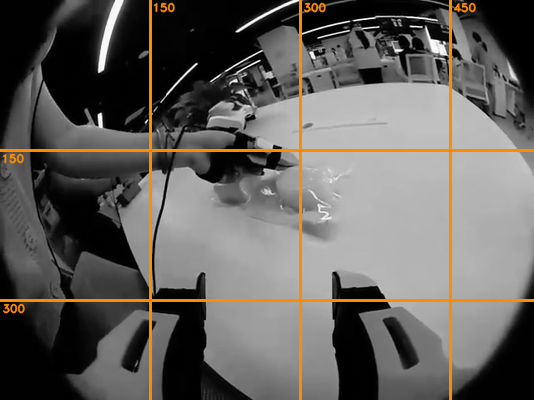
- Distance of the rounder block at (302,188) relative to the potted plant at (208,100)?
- 66.9 centimeters.
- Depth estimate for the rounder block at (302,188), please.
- 24.8 centimeters.
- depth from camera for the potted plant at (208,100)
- 66.8 centimeters.
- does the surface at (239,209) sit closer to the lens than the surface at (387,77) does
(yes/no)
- Yes.
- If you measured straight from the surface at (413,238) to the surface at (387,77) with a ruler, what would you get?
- 293.5 centimeters.
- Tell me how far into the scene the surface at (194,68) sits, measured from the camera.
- 403.4 centimeters.
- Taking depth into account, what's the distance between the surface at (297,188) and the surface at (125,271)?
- 43.7 centimeters.
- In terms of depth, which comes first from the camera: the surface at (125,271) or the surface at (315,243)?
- The surface at (315,243).
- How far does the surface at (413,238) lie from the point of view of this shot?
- 14.9 centimeters.
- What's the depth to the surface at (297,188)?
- 25.2 centimeters.
